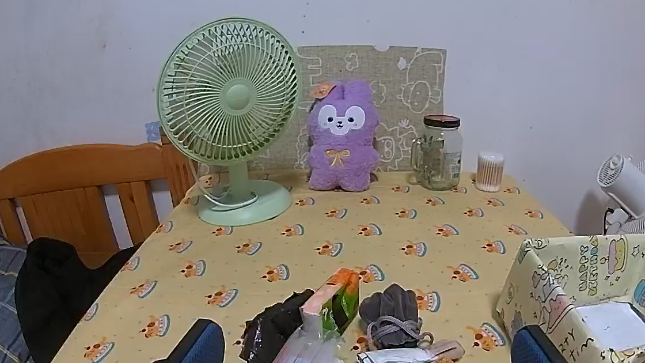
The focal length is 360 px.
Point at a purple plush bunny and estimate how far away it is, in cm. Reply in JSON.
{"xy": [345, 119], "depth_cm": 65.7}
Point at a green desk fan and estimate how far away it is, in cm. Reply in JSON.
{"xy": [230, 83], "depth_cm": 42.3}
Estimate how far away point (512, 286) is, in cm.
31.6
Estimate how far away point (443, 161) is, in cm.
67.2
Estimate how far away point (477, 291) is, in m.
0.40
